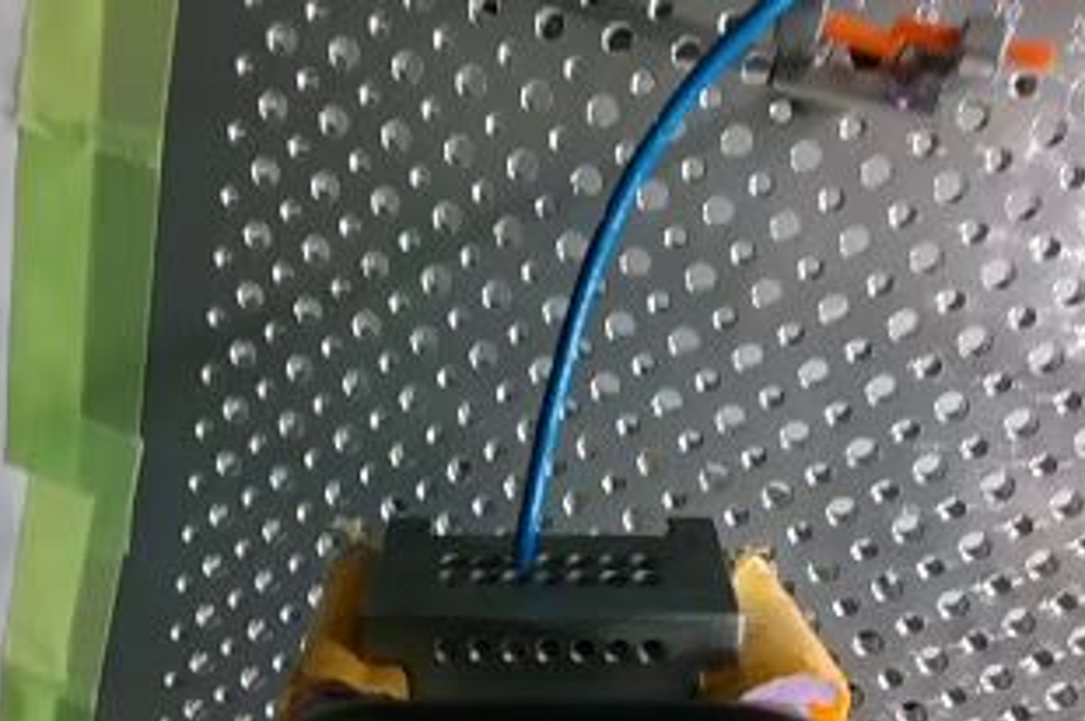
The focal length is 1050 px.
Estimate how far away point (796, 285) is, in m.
0.310
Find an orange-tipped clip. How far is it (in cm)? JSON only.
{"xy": [890, 43], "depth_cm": 14.6}
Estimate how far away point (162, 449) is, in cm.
36.6
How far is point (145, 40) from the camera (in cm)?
32.7
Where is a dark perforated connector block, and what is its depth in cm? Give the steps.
Pixel: (603, 628)
Opposite edges: (362, 609), (736, 609)
Apparent size = 736 - 362 = 374 px
Actual size: about 4.2 cm
Depth = focal length * actual size / apparent size = 1050 * 4.2 / 374 = 11.8 cm
